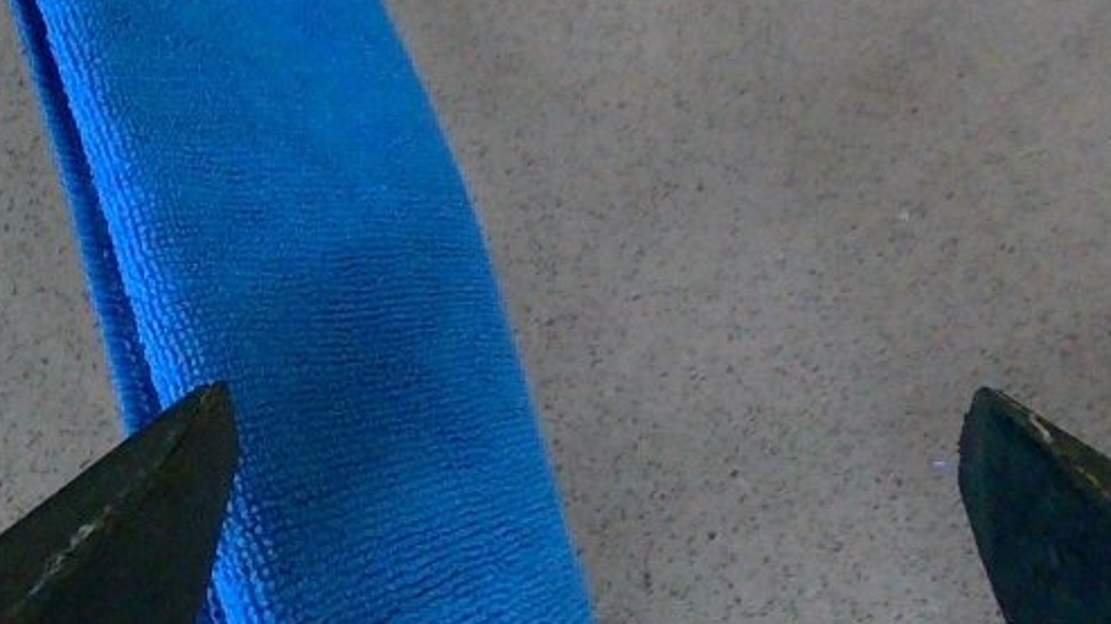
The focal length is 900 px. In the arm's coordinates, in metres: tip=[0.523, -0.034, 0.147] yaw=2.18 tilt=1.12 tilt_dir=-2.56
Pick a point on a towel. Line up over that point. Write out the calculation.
Towel: at (276, 226)
Going straight down, the gripper lands at: (510, 608)
Gap right in the picture ≈ -0.055 m
Gap up in the picture ≈ 0.071 m
Picture right, in the arm's axes = (cos(yaw), sin(yaw)) = (cos(2.18), sin(2.18)) = (-0.572, 0.820)
Picture up, in the arm's axes = (-sin(yaw), cos(yaw)) = (-0.820, -0.572)
Move = gap right × picture right + gap up × picture up = -0.055 × (-0.572, 0.820) + 0.071 × (-0.820, -0.572) = (-0.027, -0.086) m
New position = tip + move = (0.523, -0.034) + (-0.027, -0.086) = (0.496, -0.120) m
Length of the move = √((-0.027)² + (-0.086)²) = 0.090 m
Lined up before the move (within 0.02 m)? 0.090 ≥ 0.02, so no
